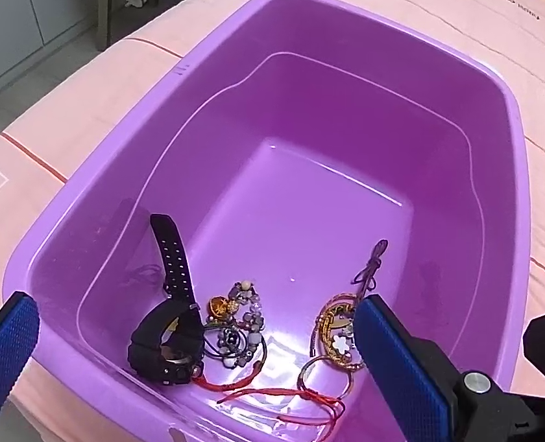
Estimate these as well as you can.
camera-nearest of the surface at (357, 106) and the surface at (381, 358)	The surface at (381, 358)
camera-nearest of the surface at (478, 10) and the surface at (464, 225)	The surface at (464, 225)
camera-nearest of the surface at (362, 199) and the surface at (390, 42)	The surface at (390, 42)
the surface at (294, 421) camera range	12.4 inches
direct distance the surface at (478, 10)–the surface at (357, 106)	29.0 inches
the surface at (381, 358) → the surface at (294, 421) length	10.1 inches
